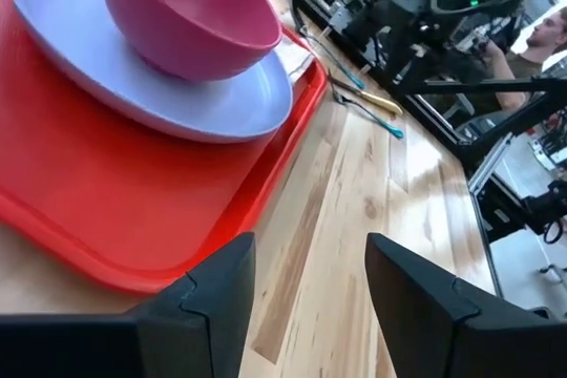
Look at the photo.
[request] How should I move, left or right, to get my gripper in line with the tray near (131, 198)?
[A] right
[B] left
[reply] [B] left
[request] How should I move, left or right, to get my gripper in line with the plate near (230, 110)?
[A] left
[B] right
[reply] [A] left
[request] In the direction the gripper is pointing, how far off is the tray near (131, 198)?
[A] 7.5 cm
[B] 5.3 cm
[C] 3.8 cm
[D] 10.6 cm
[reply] [D] 10.6 cm
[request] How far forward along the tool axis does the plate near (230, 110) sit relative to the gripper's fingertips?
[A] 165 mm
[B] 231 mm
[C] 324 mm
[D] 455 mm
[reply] [B] 231 mm
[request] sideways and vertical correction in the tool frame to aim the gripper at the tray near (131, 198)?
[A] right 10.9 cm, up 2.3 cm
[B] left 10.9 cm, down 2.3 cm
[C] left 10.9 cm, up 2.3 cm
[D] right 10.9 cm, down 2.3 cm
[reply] [B] left 10.9 cm, down 2.3 cm
